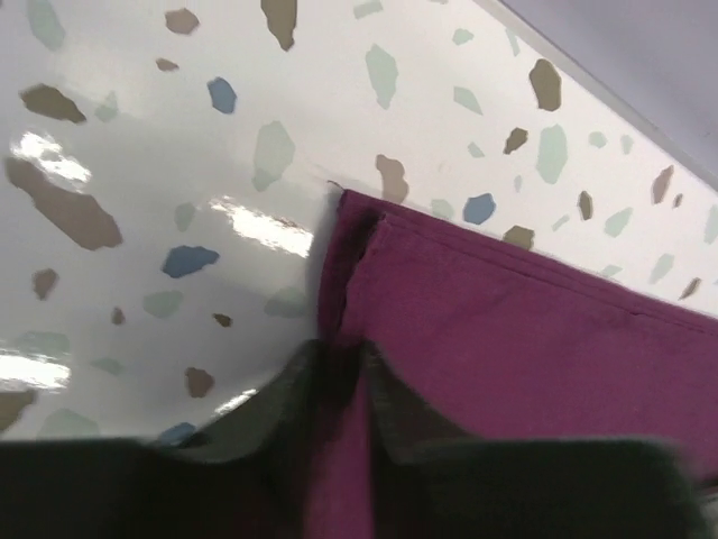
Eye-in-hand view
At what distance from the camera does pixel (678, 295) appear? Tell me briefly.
242 mm from the camera.
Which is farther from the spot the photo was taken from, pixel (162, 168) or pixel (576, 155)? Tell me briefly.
Pixel (576, 155), I'd say.
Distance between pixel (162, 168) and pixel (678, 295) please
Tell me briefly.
Close to 265 mm.
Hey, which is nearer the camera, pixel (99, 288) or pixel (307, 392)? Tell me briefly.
Pixel (307, 392).
